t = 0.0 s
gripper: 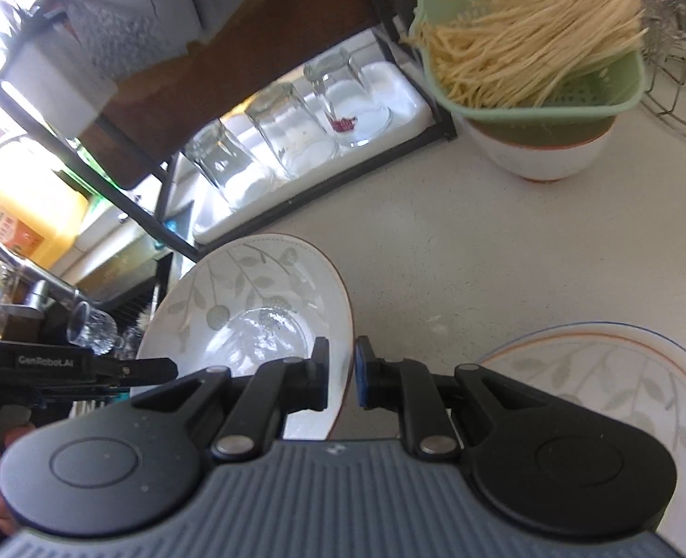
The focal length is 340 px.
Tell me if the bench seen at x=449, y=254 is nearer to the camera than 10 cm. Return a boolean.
False
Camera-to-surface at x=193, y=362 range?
Roughly 21.3 cm from the viewpoint.
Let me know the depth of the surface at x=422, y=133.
The surface at x=422, y=133 sits about 28.7 cm away.
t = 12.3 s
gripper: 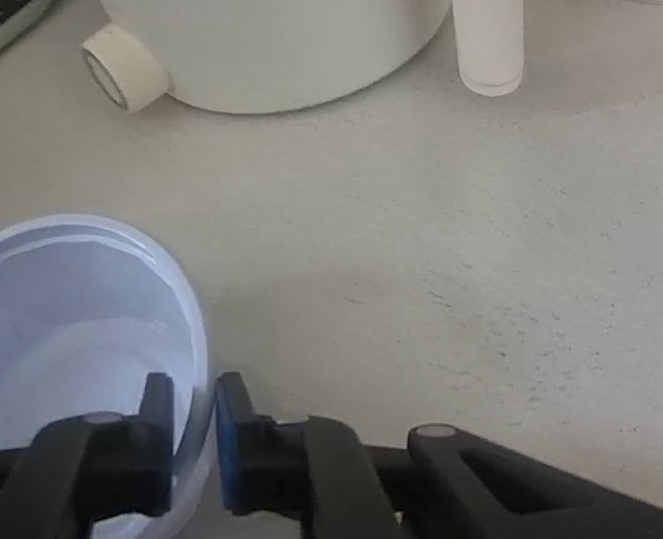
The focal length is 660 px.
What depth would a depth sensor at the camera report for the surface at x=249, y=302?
23.8 cm or so.
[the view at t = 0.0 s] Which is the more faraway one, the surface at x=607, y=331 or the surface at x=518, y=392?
It's the surface at x=607, y=331.
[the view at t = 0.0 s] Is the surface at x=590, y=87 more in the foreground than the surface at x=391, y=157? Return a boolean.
True
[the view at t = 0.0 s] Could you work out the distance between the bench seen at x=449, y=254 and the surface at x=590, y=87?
About 15.2 cm.
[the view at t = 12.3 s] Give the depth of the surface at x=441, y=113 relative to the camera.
The surface at x=441, y=113 sits about 26.6 cm away.
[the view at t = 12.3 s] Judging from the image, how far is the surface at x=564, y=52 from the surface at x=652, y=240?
It comes to 9.8 cm.
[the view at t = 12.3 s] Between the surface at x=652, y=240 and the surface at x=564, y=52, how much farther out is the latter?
5.2 cm more distance.
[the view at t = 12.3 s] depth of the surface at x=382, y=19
The surface at x=382, y=19 sits about 25.1 cm away.
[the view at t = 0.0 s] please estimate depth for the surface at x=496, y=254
I'd estimate 22.3 cm.
